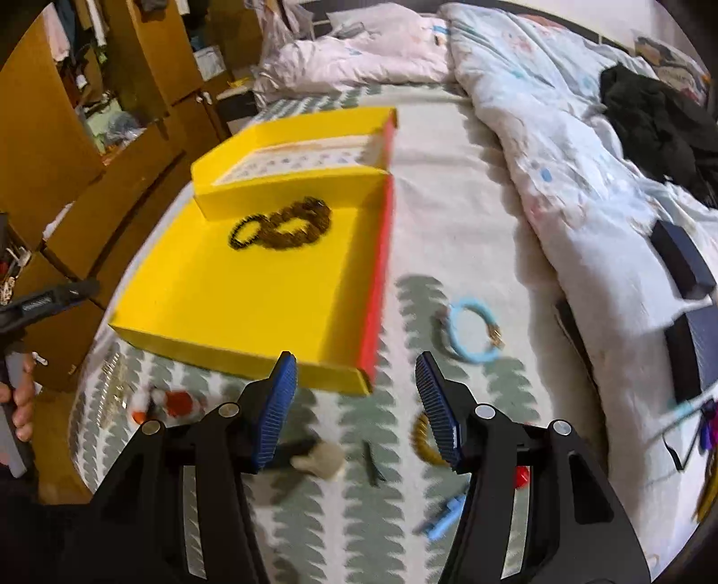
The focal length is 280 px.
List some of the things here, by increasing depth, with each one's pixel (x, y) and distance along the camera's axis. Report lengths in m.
1. light blue bracelet: [493, 330]; 0.238 m
2. yellow box: [197, 299]; 0.318 m
3. white blanket: [420, 77]; 0.683 m
4. wooden cabinet: [194, 114]; 1.178 m

